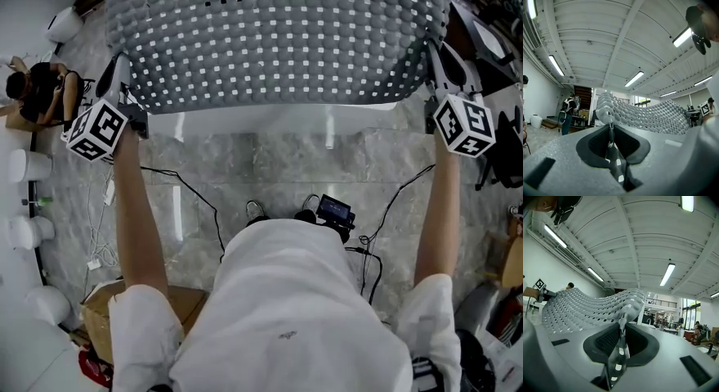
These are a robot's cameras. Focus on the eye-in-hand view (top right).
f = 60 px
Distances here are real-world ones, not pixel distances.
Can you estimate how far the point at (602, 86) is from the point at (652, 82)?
roughly 285.8 cm
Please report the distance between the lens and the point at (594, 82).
308.0 cm, roughly.
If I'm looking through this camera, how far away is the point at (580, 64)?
The camera is 168.2 cm from the point at (580, 64).
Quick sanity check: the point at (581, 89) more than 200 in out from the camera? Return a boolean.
false
